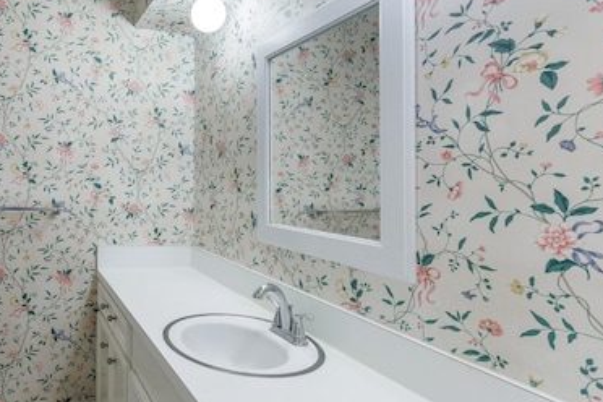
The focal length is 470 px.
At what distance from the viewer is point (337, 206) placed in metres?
1.38

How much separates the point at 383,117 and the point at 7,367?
2137 millimetres

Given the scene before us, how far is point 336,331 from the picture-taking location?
1318mm

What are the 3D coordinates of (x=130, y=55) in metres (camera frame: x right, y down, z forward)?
(-0.90, -0.75, 2.34)

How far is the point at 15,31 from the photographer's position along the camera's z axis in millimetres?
2084

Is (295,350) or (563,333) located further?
(295,350)

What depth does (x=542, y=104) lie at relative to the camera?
2.91 ft

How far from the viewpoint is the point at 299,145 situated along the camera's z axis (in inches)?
61.7

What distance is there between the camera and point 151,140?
239cm

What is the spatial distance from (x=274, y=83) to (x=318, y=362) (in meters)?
0.98

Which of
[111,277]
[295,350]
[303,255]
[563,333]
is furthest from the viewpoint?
[111,277]

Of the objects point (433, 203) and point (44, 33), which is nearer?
point (433, 203)

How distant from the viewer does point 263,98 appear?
1736 mm

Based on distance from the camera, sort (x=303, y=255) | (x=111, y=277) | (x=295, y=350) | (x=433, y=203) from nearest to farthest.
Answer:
(x=433, y=203) → (x=295, y=350) → (x=303, y=255) → (x=111, y=277)

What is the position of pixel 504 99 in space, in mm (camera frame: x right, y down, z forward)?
(364, -185, 941)

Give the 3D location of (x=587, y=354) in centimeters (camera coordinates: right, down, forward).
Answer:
(44, 24, 81)

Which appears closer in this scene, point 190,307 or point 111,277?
point 190,307

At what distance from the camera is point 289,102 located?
5.30ft

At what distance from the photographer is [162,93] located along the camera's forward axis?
2.41 m

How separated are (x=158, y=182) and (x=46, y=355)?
1059mm

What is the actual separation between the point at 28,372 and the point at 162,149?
4.35 ft

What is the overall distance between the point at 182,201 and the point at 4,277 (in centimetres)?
97

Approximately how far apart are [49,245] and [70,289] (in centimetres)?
25
